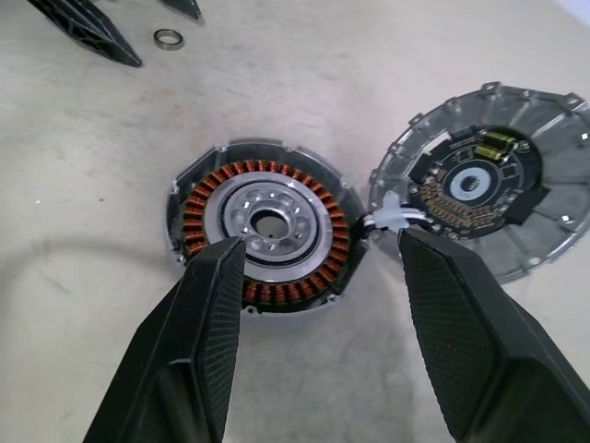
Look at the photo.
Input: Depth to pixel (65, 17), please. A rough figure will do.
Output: 22 centimeters
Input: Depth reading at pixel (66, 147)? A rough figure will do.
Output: 19 centimeters
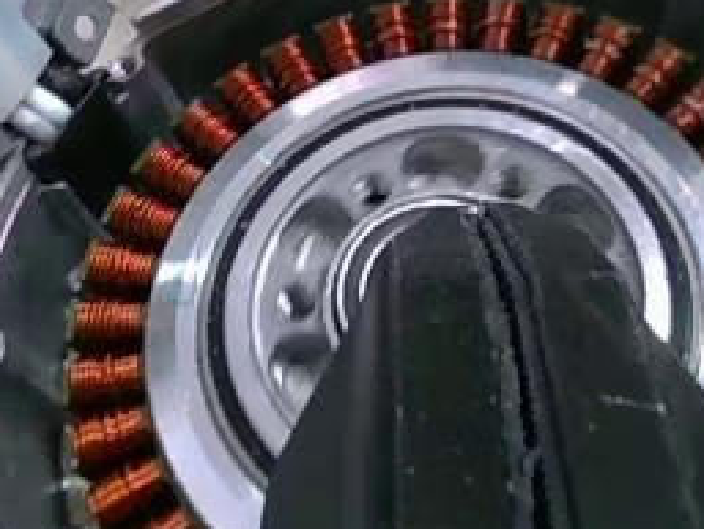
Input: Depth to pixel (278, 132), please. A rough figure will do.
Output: 12 centimeters
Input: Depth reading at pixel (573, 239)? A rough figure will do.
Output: 9 centimeters
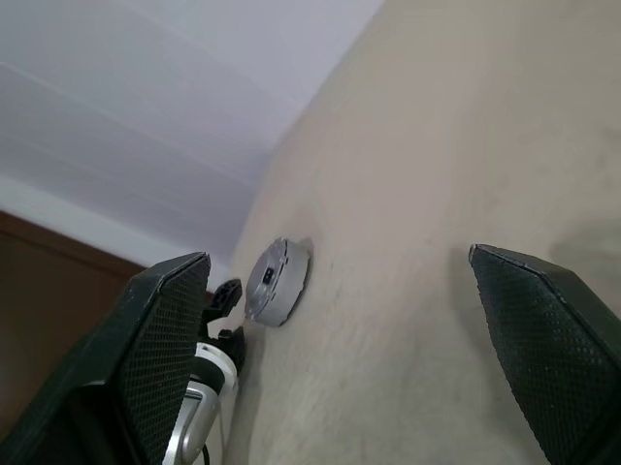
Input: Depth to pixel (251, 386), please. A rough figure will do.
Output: 36 centimeters
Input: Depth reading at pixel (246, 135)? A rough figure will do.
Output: 87 centimeters
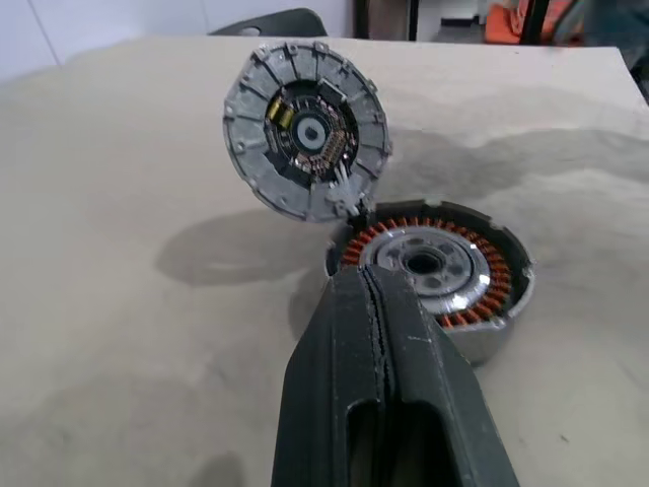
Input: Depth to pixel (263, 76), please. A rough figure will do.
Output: 19 centimeters
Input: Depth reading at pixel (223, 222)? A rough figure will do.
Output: 26 centimeters
